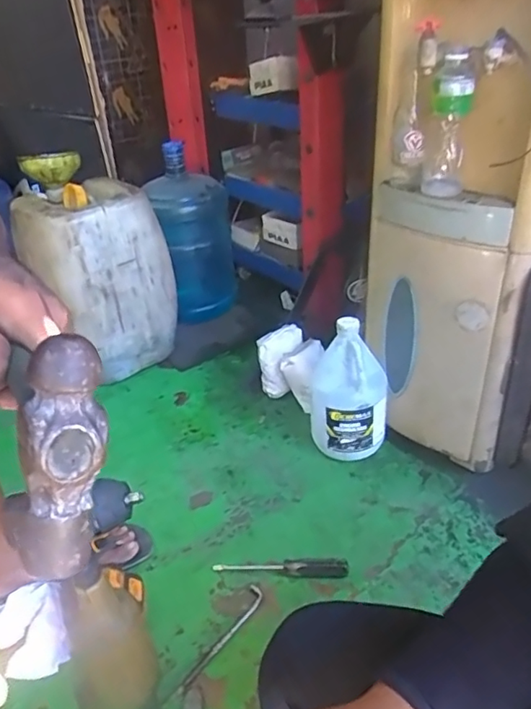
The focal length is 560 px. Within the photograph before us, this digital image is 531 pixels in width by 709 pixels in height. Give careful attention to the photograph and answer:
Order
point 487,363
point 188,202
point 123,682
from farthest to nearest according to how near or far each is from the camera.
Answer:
1. point 188,202
2. point 487,363
3. point 123,682

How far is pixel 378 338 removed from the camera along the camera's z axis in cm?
112.6

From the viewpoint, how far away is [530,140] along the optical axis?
79.7 cm

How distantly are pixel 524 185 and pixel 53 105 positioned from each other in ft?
5.376

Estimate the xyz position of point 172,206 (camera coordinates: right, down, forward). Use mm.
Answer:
(-265, -422, 1597)

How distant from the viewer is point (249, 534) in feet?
3.425

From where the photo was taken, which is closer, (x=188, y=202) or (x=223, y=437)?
(x=223, y=437)

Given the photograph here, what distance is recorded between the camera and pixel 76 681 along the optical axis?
0.801m

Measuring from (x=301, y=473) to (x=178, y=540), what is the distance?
11.15 inches

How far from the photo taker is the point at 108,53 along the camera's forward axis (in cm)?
167.4

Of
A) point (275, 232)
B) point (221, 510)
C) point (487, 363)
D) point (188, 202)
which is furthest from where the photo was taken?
point (275, 232)

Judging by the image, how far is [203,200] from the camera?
62.54 inches

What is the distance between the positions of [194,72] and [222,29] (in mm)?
204

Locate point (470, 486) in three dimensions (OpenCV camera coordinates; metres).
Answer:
(0.416, 0.269, 1.132)

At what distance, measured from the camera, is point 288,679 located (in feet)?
1.671

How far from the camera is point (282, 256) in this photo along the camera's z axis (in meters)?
1.857

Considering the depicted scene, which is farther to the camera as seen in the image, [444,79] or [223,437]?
[223,437]

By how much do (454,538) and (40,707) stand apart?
0.719m

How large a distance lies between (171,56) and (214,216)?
513mm

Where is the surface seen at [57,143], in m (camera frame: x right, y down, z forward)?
(-0.717, -0.727, 1.921)

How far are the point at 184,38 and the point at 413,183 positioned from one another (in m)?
1.072

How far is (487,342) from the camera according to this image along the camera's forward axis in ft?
3.150

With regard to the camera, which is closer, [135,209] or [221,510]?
[221,510]
